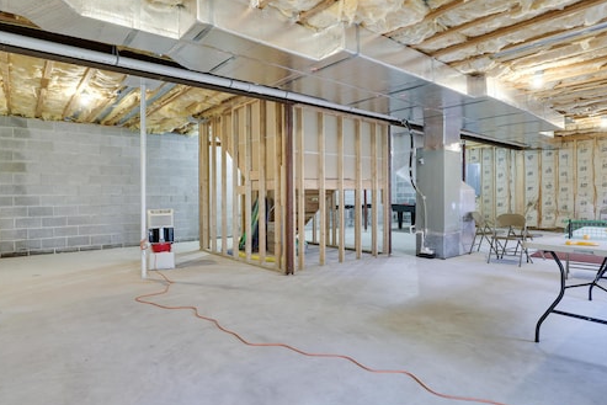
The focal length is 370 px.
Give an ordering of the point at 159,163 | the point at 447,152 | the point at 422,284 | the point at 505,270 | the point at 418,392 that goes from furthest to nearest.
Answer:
the point at 159,163
the point at 447,152
the point at 505,270
the point at 422,284
the point at 418,392

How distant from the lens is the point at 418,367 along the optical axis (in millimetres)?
2266

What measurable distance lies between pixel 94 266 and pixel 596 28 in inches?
255

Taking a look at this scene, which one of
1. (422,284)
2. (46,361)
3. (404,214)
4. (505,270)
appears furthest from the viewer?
(404,214)

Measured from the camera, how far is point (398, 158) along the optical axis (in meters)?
9.53

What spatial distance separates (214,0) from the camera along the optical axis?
2438 millimetres

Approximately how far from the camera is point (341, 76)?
3533 mm

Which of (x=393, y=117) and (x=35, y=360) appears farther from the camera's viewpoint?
(x=393, y=117)

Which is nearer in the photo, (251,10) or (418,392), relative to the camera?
(418,392)

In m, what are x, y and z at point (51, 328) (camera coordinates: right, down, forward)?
(-2.01, 1.00, 2.91)

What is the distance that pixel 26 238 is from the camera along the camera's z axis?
631cm

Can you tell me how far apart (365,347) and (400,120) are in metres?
4.32

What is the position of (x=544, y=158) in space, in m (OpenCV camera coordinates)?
(6.04, -1.12, 9.21)

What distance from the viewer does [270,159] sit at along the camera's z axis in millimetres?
5119

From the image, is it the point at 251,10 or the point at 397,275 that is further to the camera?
the point at 397,275

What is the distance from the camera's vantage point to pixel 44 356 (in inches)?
95.2

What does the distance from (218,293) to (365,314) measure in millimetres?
1589

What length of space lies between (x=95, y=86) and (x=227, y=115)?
6.25ft

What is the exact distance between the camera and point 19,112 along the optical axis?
19.6 feet

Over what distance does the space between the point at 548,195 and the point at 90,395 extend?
1032cm

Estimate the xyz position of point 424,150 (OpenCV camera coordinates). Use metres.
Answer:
(2.00, -0.87, 6.08)

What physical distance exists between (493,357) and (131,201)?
6.89 m

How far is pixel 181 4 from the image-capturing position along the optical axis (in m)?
2.57
